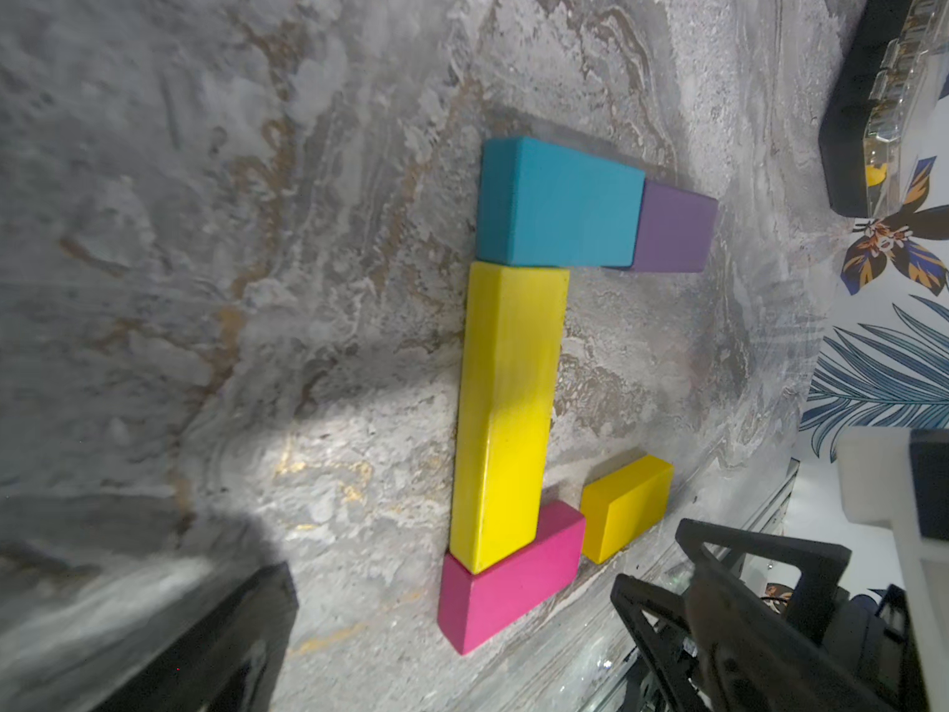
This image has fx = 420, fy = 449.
Query: Gripper-to-teal block at <559, 198> alignment offset, please. I need it in mm. Leave out the unit. Positive means right and down.
Result: (+19, -72)
Query: Estimate the vertical offset, in the end effector's frame, from the end-effector axis to the long yellow block at <513, 297>. I need it in mm. Leave out the unit. Positive means down.
Result: -50
Query: how far r the fingers from the purple block at <676, 229>
I need it in mm. Leave out the unit.
Result: 135
Query: Tell the distance of the fingers tips to the magenta block at <488, 599>. I need it in mm. Leave out the unit.
Result: 49
Query: side-to-side offset of the long yellow block at <513, 297> from fingertips
I need it in mm. Leave out the unit. Positive means right.
Result: +6
Query: Give the along-axis distance from the fingertip plane to the teal block at <559, 198>. I need it in mm. Leave out the unit.
Result: 57
Query: How far in front of the tool tip does the long yellow block at <513, 297> sit along the gripper's axis, ignoring sideways offset? I need it in mm. Leave out the unit.
Result: 45
